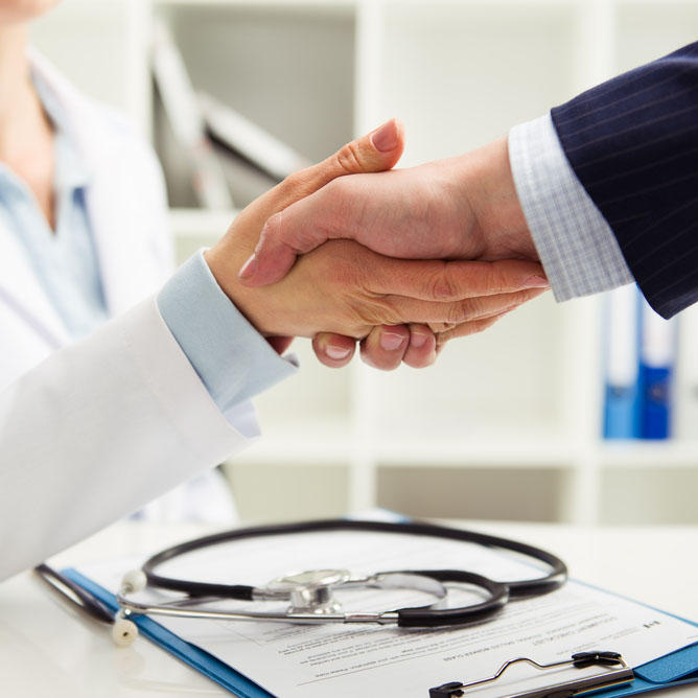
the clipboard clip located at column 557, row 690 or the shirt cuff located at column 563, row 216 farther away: The shirt cuff.
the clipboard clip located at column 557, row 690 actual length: 10.2 cm.
